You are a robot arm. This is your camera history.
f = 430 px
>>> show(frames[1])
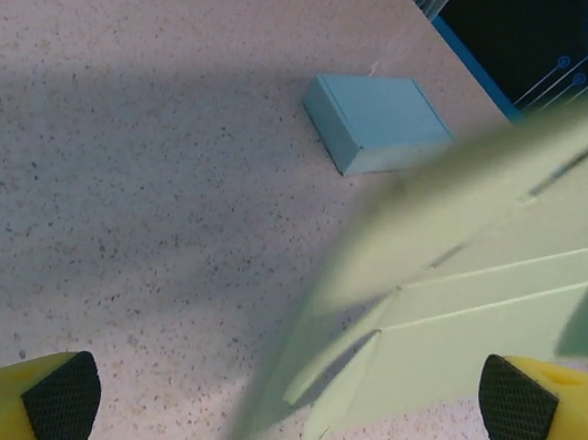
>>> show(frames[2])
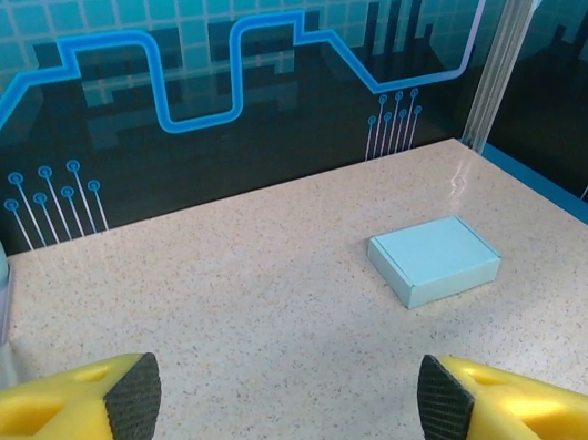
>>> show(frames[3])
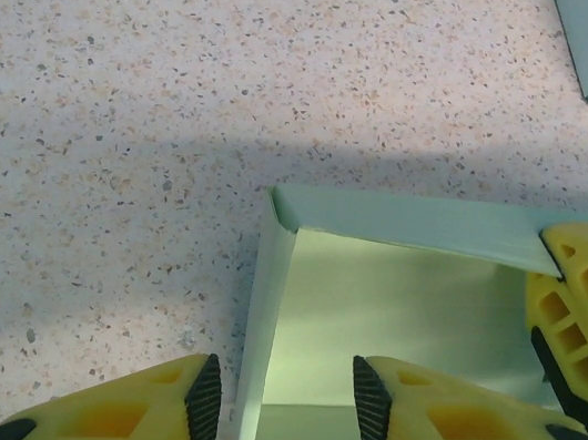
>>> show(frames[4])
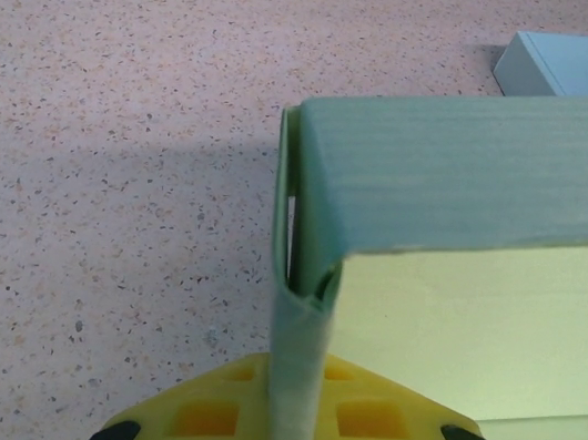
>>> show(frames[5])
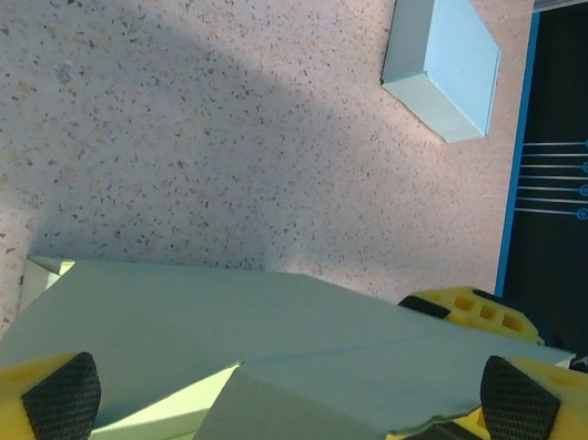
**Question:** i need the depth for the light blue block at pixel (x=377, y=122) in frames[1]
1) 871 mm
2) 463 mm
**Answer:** 2

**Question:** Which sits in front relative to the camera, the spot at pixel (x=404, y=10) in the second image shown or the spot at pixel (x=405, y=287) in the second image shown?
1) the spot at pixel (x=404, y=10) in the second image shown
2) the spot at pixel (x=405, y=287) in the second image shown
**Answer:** 2

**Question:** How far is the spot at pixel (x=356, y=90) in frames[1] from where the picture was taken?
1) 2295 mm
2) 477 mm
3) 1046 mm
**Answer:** 2

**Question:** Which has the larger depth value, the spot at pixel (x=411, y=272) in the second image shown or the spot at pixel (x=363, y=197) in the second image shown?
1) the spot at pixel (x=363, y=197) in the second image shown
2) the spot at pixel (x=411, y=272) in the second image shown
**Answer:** 1

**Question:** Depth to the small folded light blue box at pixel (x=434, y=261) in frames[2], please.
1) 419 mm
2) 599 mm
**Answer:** 2

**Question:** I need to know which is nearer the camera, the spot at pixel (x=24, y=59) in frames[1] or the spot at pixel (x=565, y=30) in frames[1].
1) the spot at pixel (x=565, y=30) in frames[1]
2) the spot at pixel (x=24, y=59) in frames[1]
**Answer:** 2

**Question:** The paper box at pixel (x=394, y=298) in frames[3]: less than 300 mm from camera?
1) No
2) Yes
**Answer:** 2

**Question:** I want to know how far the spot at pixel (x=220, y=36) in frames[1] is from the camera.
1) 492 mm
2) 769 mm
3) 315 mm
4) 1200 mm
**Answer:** 1

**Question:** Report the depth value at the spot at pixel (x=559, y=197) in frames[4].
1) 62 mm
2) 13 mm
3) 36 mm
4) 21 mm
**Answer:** 1

